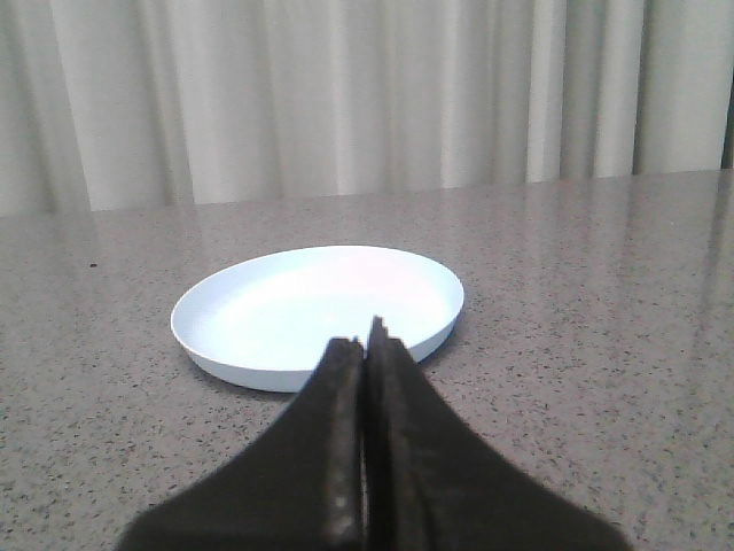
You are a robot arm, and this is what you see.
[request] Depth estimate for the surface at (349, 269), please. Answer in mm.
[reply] Around 448 millimetres.
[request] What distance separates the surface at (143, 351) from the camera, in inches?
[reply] Around 14 inches.
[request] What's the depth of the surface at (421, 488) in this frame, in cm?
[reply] Around 7 centimetres.
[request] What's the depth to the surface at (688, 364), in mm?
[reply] Around 301 millimetres.
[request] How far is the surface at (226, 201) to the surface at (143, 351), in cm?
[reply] Around 39 centimetres.
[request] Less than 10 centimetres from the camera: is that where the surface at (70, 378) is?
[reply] No.
